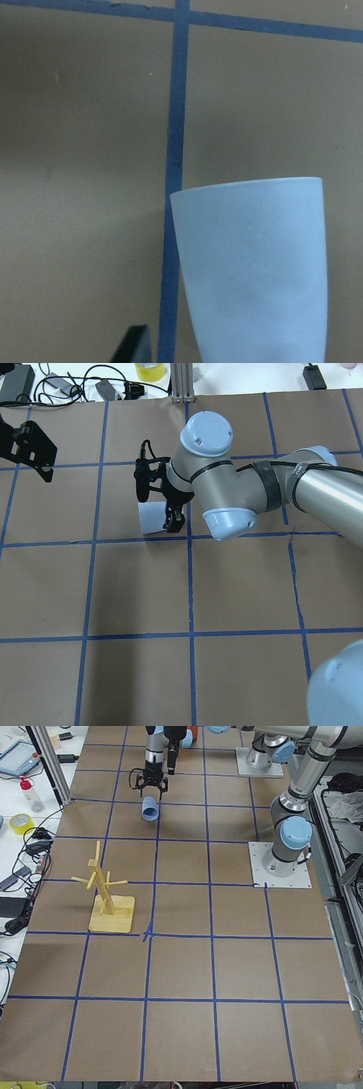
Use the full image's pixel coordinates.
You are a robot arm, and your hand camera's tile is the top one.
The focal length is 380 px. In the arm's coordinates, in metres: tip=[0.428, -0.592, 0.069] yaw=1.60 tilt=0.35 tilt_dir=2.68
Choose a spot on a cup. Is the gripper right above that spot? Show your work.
Cup: at (253, 285)
Where the gripper would land: (257, 329)
Gap right in the image ≈ -0.002 m
Gap up in the image ≈ 0.019 m
Image right, in the arm's axes = (cos(yaw), sin(yaw)) = (cos(1.60), sin(1.60)) = (-0.029, 1.000)
Image up, in the arm's axes = (-sin(yaw), cos(yaw)) = (-1.000, -0.029)
Move = gap right * image right + gap up * image up = -0.002 * (-0.029, 1.000) + 0.019 * (-1.000, -0.029) = (-0.019, -0.003) m
New position = tip + move = (0.428, -0.592) + (-0.019, -0.003) = (0.409, -0.595) m
Length of the move = sqrt((-0.019)^2 + (-0.003)^2) = 0.019 m
Lined up (within 0.02 m)? 0.019 < 0.02, so yes
